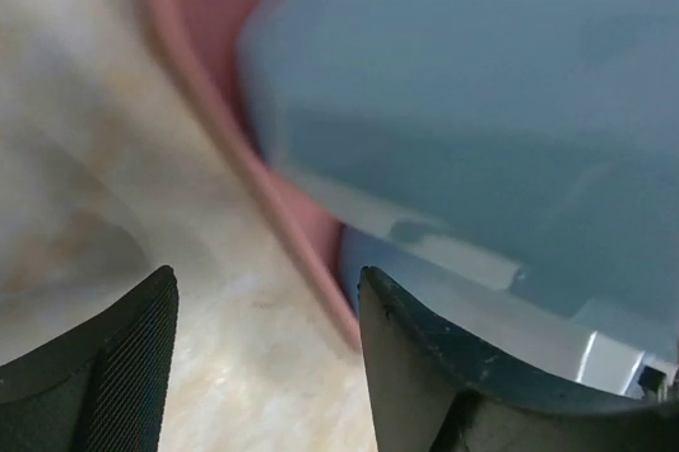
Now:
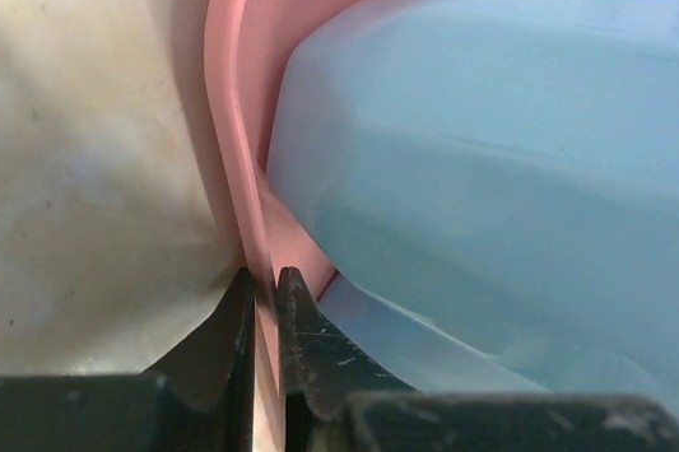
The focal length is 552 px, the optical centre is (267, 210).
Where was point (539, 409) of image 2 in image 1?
on the gripper
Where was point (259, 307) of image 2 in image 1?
on the gripper
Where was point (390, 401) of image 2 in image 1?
on the gripper
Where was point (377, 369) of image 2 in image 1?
on the gripper
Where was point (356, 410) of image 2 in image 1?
on the gripper
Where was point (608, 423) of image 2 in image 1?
on the gripper
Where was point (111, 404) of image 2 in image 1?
on the gripper
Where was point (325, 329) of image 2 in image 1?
on the gripper
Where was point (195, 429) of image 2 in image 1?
on the gripper
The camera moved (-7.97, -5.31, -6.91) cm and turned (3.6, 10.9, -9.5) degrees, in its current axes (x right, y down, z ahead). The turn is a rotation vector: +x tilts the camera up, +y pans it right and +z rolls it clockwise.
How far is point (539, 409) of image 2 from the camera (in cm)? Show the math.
Same point in image 1: it moves with the camera, so can't triangulate
Depth by eye ≈ 3.3 cm
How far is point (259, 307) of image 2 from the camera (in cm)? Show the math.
Same point in image 1: it moves with the camera, so can't triangulate
Depth by eye ≈ 11.1 cm
